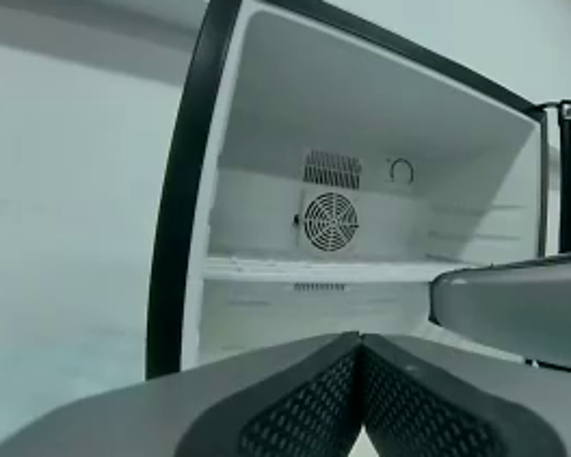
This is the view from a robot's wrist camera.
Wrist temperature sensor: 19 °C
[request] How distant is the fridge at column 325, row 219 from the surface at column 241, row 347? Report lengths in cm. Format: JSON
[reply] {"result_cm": 19.8}
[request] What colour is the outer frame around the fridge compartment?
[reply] The outer frame is black.
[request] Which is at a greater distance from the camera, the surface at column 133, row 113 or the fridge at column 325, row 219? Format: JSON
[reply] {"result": "surface at column 133, row 113"}
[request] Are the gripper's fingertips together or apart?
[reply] Together at the tips
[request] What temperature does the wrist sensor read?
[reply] 19 °C
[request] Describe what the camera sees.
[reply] A gripper with textured pads is in front of an open, empty-looking fridge compartment. The compartment has a round vent grille on its back wall and a shelf below it. A plain pale wall is on the left.
